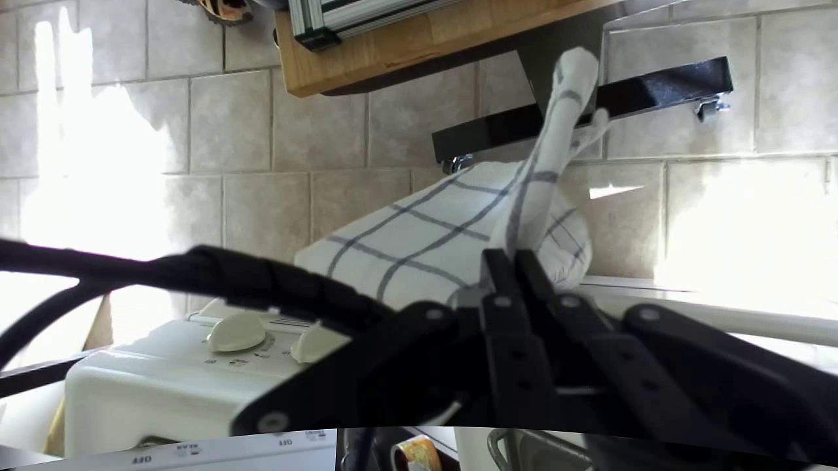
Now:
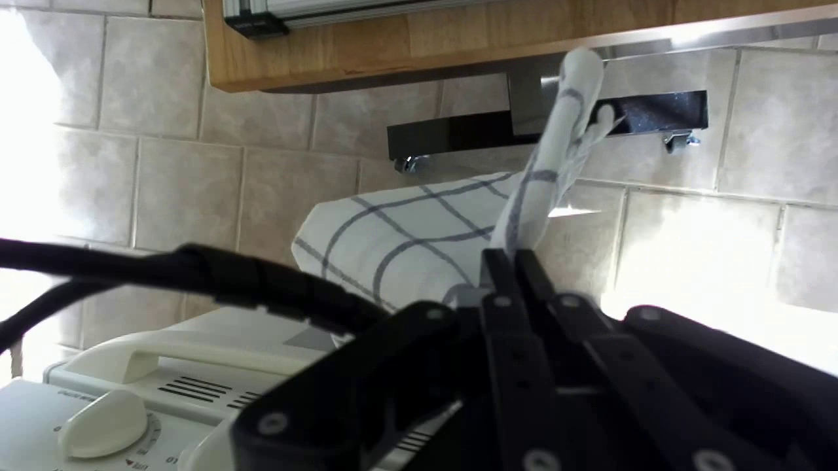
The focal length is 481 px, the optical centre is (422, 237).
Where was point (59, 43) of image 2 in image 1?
[155, 106]
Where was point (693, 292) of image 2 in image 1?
[747, 253]
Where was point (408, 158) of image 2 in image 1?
[454, 159]
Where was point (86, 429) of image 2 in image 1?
[225, 331]
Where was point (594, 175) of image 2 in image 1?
[630, 153]
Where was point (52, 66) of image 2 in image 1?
[151, 126]
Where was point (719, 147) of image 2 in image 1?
[752, 109]
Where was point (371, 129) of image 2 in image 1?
[419, 140]
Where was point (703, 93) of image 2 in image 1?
[723, 58]
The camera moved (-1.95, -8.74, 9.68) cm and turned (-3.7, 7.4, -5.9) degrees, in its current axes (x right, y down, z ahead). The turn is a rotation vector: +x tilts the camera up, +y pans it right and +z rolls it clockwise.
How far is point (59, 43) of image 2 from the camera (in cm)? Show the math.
In image 1: (155, 106)
Lens distortion: small
Corrected for the turn = (155, 106) rotated by (3.7, -7.4, 5.9) degrees = (78, 26)
Disparity in x = 78 - 59 = 19 px
Pixels from centre = 78 - 422 = -344 px
Depth = (focal length * move right - pixels from centre * move ahead) / disparity = (481 * (-1.95) - (-344) * 9.68) / 19 = (-937.95 - (-3329.92)) / 19 = 2391.97 / 19 = 125.9 cm
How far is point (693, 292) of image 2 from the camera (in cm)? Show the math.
In image 1: (747, 253)
Lens distortion: small
Corrected for the turn = (747, 253) rotated by (3.7, -7.4, 5.9) degrees = (661, 250)
Disparity in y = 250 - 292 = -42 px
Pixels from centre = 250 - 237 = 13 px
Depth = (focal length * move down - pixels from centre * move ahead) / disparity = (481 * (-8.74) - 13 * 9.68) / (-42) = (-4203.94 - 125.84) / (-42) = -4329.78 / (-42) = 103.1 cm
